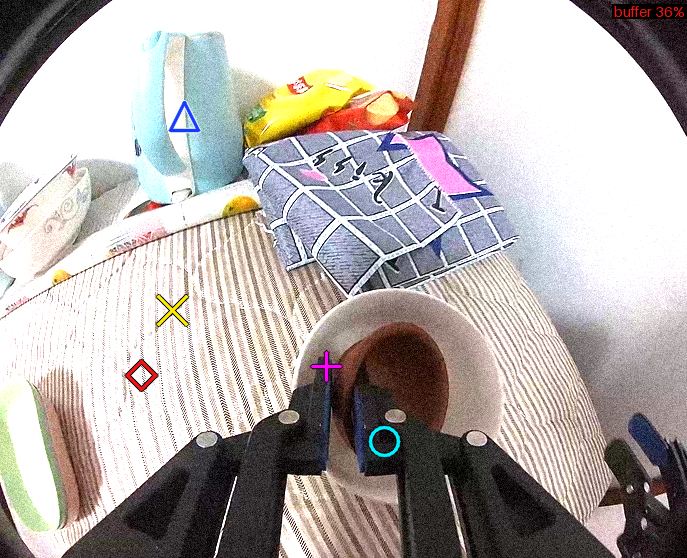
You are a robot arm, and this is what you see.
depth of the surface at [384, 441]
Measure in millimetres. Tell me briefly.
Approximately 69 millimetres.
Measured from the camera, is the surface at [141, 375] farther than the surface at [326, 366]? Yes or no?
yes
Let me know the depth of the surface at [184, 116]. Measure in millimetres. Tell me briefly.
Roughly 181 millimetres.
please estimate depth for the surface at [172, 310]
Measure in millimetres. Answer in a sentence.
I'd say 196 millimetres.
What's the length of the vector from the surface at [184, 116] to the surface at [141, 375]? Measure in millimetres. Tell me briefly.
242 millimetres or so.
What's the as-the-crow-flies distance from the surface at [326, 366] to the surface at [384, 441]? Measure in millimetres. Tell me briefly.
Around 47 millimetres.
